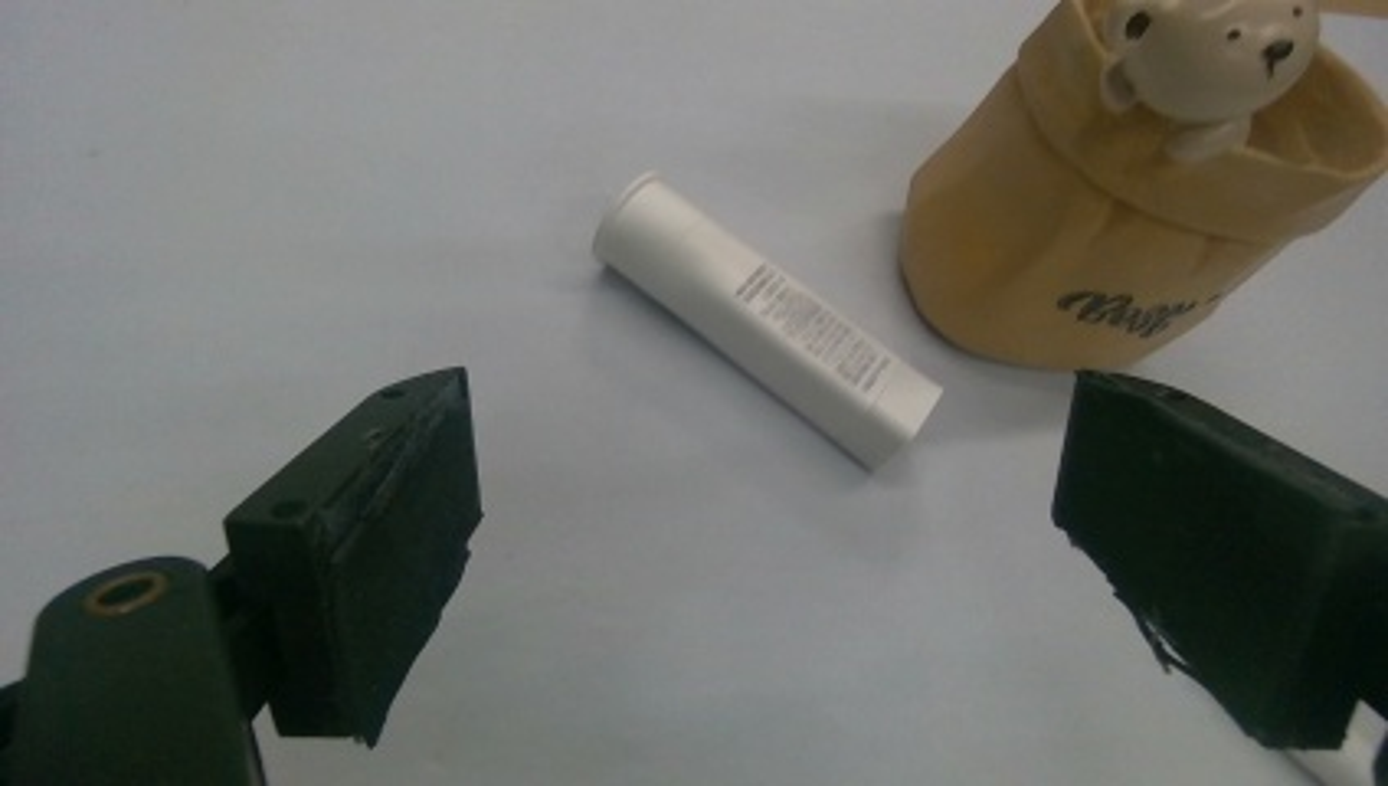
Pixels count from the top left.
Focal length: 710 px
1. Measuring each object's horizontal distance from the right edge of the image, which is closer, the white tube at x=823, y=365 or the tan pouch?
the tan pouch
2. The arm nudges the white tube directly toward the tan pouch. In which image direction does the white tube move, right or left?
right
